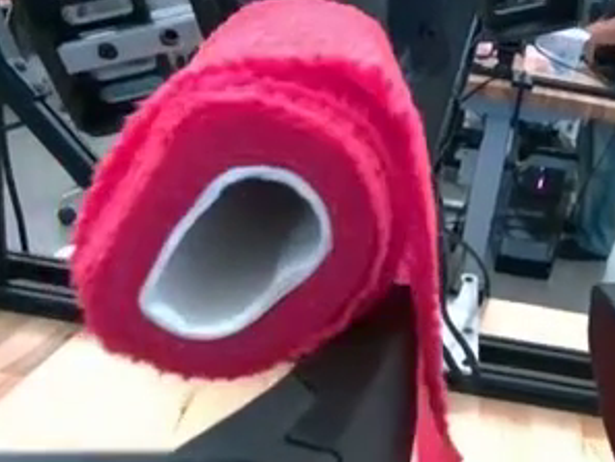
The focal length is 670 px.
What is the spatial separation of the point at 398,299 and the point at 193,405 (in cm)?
47.8

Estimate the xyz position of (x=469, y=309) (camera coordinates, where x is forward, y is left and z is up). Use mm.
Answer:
(670, -166, -81)

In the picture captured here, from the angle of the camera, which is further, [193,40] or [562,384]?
[562,384]

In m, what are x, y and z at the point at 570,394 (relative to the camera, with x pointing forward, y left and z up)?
(0.559, -0.231, -0.145)

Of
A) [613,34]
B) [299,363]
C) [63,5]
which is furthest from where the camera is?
[613,34]

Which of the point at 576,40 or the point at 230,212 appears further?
the point at 576,40

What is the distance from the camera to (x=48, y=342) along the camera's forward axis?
612 millimetres

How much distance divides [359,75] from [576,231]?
304.2cm

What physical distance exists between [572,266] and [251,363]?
2.934m

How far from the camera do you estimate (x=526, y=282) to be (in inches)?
102.26

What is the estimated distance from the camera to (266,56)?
0.077m

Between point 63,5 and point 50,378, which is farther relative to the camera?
point 50,378

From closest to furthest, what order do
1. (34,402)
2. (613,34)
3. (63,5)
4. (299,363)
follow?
(299,363) < (63,5) < (34,402) < (613,34)

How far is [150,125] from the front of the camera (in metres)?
0.079

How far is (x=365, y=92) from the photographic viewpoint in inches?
2.98

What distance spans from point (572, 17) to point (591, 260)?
2.894 metres

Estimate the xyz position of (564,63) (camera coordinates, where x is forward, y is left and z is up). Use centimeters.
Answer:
(231.9, -94.6, 62.2)

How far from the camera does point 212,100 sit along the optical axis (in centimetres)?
7.3

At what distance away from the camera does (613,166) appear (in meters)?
2.686

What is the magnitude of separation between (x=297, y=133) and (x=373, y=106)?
0.010 m

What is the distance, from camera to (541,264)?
2.642m

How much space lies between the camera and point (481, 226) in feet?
6.986
